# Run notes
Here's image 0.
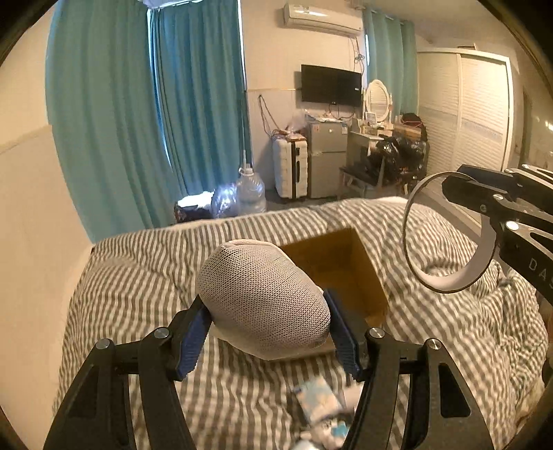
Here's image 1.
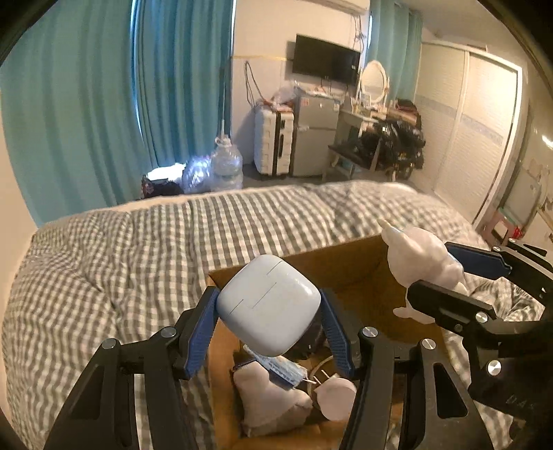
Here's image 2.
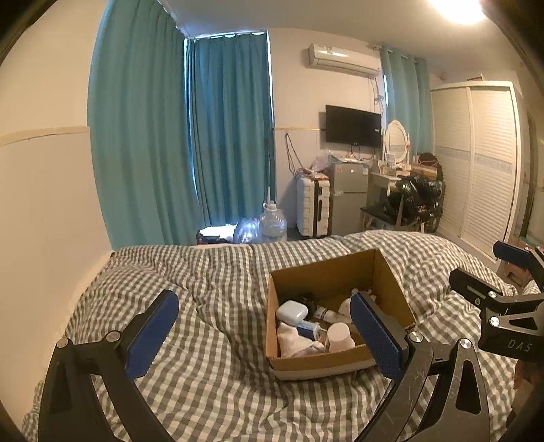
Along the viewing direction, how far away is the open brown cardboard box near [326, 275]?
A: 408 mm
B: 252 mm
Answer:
A
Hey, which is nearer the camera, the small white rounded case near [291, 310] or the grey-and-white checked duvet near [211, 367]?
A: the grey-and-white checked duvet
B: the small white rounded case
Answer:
A
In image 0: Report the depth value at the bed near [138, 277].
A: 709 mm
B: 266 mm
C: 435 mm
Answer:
C
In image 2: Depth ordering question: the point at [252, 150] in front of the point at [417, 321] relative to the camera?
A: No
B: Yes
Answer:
A
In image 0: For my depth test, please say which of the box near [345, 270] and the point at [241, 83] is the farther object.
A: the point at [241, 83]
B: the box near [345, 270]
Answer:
A
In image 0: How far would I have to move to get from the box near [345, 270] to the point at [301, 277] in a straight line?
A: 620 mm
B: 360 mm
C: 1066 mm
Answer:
B
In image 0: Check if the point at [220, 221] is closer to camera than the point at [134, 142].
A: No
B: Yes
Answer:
B
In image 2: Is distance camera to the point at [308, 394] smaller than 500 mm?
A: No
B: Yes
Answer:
B
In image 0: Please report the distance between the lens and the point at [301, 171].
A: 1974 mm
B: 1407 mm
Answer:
A
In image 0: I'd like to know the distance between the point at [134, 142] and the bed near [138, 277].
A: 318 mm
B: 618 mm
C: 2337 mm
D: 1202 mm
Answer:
D
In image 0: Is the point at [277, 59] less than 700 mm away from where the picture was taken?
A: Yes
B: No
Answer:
B
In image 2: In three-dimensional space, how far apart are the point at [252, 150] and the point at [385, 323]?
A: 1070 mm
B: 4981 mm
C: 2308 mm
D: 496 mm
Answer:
C
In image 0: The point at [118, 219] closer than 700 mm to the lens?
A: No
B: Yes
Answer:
A
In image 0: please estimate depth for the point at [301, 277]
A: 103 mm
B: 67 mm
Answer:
A
